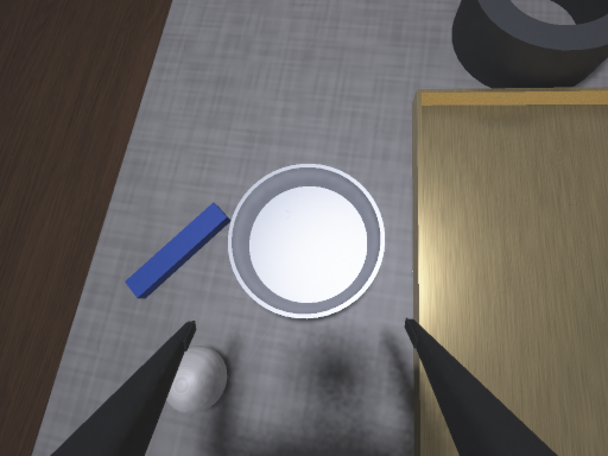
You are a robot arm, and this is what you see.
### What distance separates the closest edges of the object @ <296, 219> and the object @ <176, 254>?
1.0 cm

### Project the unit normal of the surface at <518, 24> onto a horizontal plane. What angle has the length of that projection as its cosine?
90 deg

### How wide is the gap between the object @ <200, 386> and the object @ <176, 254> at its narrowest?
5.3 cm

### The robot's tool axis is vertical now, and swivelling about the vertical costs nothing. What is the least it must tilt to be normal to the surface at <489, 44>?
90 deg

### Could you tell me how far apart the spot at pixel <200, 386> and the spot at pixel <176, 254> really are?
9.4 cm

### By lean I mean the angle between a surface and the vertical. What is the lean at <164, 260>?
90 deg

